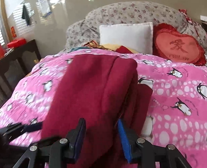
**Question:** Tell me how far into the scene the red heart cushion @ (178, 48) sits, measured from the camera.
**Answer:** 53.0 cm

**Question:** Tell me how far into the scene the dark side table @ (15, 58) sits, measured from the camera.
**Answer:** 117.7 cm

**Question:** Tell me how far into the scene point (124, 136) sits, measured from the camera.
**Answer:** 8.4 cm

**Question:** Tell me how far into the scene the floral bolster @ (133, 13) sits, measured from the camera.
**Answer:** 67.8 cm

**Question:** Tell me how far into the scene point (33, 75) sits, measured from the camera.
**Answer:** 39.9 cm

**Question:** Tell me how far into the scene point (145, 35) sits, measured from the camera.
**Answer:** 64.3 cm

